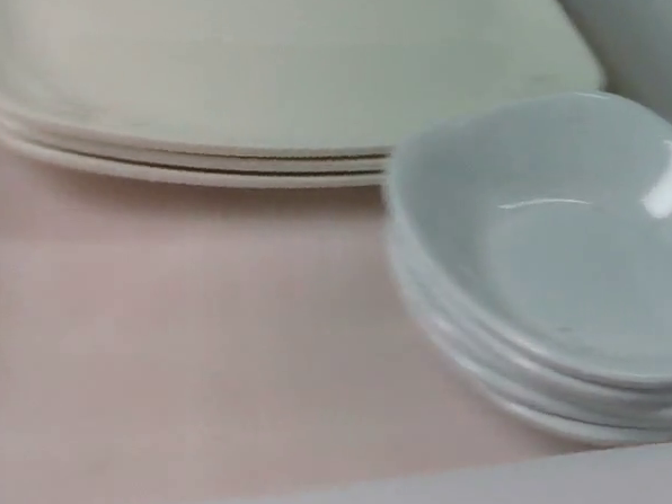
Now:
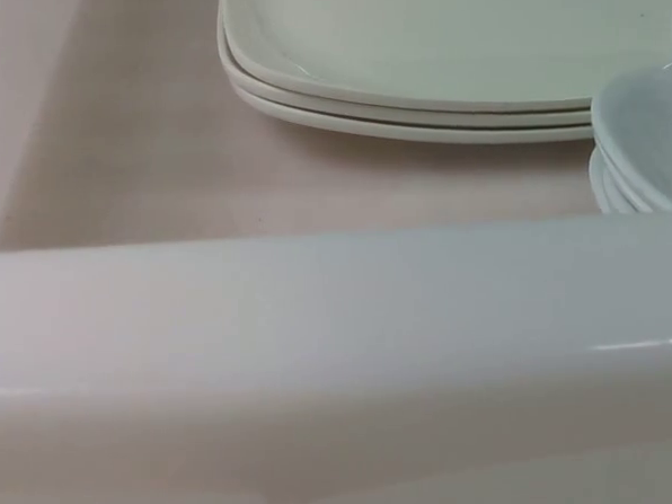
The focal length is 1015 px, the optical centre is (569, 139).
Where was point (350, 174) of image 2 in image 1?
[115, 220]
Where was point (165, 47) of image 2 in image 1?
out of view
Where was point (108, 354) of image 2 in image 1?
out of view
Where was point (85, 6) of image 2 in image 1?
out of view
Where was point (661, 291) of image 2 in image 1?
out of view
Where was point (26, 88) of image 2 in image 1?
out of view
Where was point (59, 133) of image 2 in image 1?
out of view
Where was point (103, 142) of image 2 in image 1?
out of view
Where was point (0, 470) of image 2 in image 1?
out of view
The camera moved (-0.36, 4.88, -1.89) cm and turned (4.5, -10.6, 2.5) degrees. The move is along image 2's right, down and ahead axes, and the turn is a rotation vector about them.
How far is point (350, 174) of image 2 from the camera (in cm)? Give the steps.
Same point in image 1: (115, 220)
Lens distortion: small
With the camera's turn undone = (115, 220) rotated by (-4.5, 10.6, -2.5) degrees = (328, 308)
Parallax in y = 308 - 174 = 134 px
Pixels from centre = 308 - 139 = 169 px
Depth = (focal length * move down - pixels from centre * move ahead) / parallax = (1015 * 4.88 - 169 * (-1.89)) / 134 = (4953.2 - (-319.41)) / 134 = 5272.61 / 134 = 39.3 cm
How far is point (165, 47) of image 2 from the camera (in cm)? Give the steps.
Same point in image 1: out of view, so can't triangulate
Depth by eye ≈ 46.1 cm
